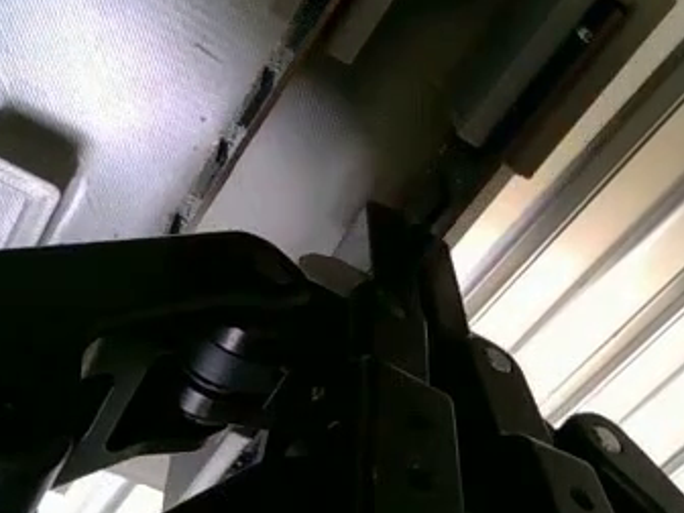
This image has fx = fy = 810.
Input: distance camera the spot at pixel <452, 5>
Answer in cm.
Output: Approximately 14.1cm.
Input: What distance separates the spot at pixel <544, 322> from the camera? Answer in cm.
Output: Approximately 18.4cm.
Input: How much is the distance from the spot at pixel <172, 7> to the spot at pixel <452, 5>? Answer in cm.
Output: Approximately 4.8cm.
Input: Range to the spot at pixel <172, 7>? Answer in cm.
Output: Approximately 14.0cm.
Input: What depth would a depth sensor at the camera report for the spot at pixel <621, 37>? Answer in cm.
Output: Approximately 12.2cm.
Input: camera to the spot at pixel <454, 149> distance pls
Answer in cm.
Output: Approximately 15.2cm.
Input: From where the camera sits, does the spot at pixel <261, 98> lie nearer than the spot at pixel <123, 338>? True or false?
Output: False.
